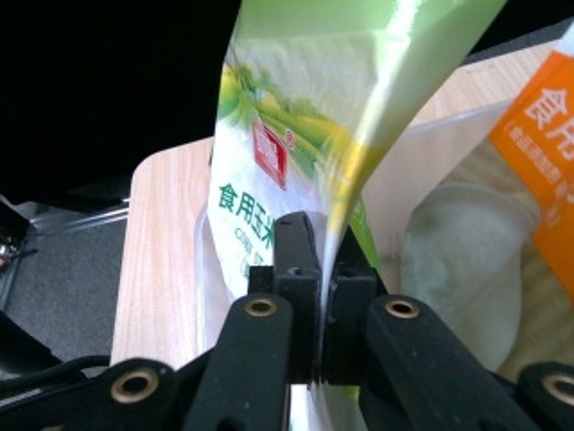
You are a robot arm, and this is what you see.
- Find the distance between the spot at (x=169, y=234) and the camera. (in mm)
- Roughly 293 millimetres.
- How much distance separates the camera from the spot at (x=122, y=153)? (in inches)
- Roughly 37.6 inches.
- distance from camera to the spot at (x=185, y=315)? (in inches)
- Roughly 10.0 inches.
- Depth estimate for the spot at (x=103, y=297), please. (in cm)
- Roughly 103.0 centimetres.
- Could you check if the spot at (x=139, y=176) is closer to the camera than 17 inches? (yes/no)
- Yes.
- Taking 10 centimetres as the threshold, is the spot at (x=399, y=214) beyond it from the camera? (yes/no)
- Yes.
